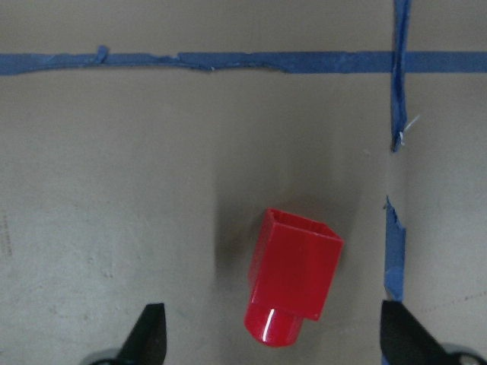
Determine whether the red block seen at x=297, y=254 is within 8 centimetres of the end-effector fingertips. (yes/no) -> yes
